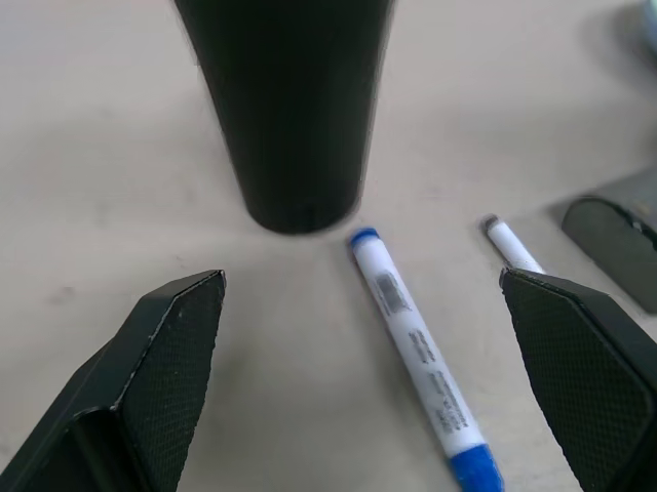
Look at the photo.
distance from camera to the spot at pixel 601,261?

approximately 18.0 cm

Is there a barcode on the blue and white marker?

Yes, there is a barcode printed on its white barrel.

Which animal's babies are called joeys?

Kangaroo babies are called joeys, as are those of other marsupials.

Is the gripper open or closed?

It's open.

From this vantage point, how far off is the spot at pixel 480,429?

approximately 14.3 cm

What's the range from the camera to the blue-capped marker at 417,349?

approximately 15.6 cm

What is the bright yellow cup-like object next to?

The cup-like object is black, not yellow, and it's next to a white and blue marker.

